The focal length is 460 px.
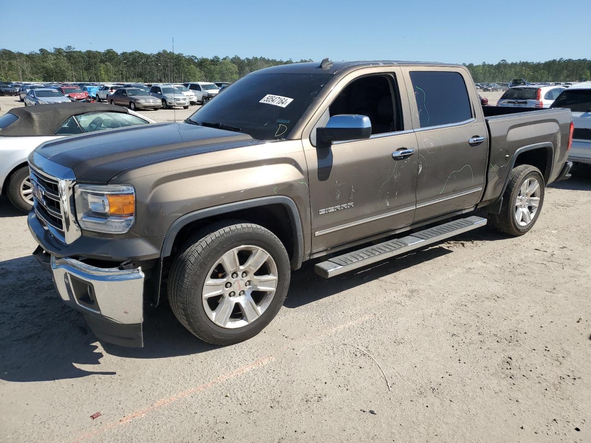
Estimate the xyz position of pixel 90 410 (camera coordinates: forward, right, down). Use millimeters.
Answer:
(2621, -1170, 1083)

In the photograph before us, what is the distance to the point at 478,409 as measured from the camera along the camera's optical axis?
8.68 ft

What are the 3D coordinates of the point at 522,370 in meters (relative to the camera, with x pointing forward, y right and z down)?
(3.00, 1.49, 0.98)

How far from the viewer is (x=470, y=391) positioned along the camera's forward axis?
279cm

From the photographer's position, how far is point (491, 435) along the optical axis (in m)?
2.45

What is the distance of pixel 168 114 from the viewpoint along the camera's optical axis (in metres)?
26.1

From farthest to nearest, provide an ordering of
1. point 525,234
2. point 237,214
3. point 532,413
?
point 525,234
point 237,214
point 532,413

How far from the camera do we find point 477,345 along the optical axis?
129 inches

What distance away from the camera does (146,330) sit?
11.3 ft

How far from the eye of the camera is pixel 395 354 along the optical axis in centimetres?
318

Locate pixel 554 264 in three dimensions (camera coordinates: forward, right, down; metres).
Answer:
(4.75, 2.69, 0.45)

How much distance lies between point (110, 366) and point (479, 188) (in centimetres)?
383

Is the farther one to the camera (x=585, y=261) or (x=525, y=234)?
(x=525, y=234)

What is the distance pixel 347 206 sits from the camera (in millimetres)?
3646

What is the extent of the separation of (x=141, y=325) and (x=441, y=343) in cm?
208

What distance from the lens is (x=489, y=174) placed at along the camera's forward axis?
4832mm

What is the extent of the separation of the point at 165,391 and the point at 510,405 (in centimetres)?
205

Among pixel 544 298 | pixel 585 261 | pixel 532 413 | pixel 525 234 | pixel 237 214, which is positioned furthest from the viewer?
pixel 525 234

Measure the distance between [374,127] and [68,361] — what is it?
306 centimetres

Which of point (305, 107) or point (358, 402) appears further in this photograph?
point (305, 107)

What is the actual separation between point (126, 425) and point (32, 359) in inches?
40.6

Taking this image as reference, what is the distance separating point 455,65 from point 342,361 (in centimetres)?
333

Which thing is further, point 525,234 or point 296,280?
point 525,234
